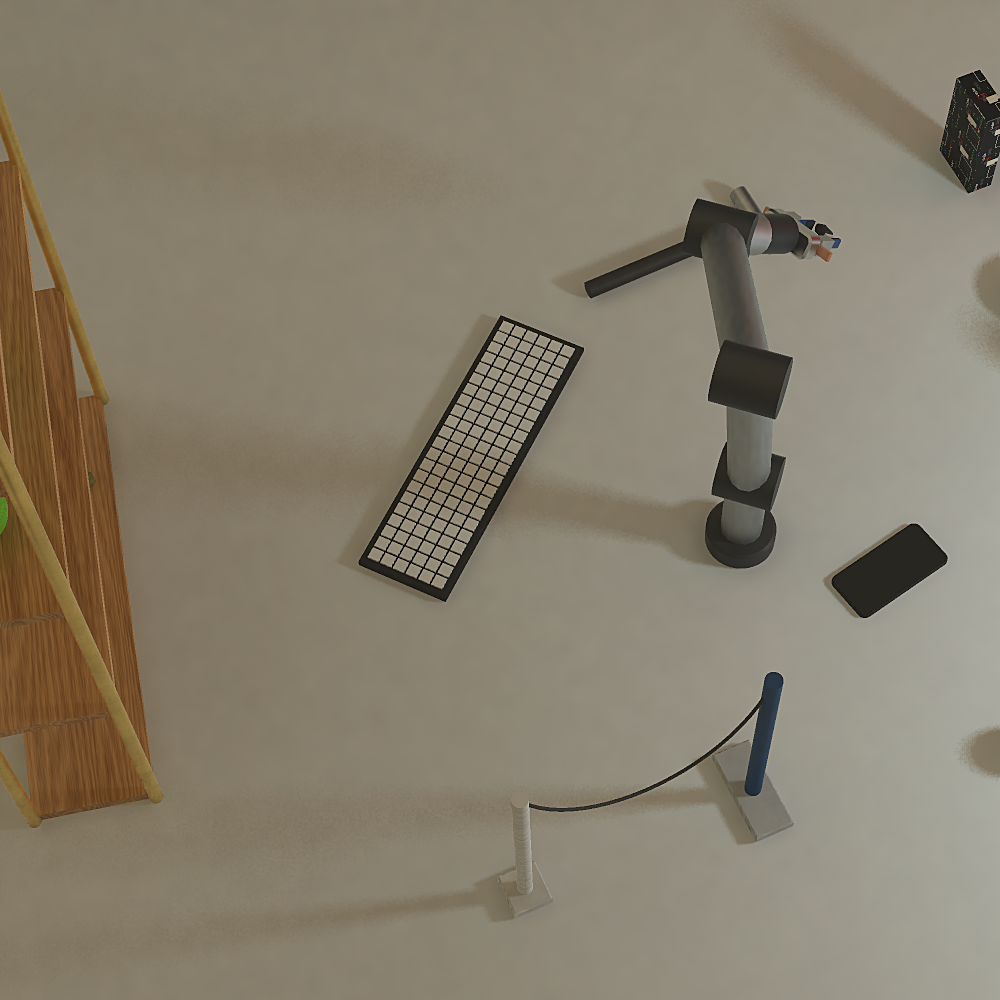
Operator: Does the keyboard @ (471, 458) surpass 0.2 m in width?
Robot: no
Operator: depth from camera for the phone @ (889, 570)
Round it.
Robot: approx. 2.9 m
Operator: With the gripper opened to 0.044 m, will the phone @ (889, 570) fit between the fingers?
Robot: no
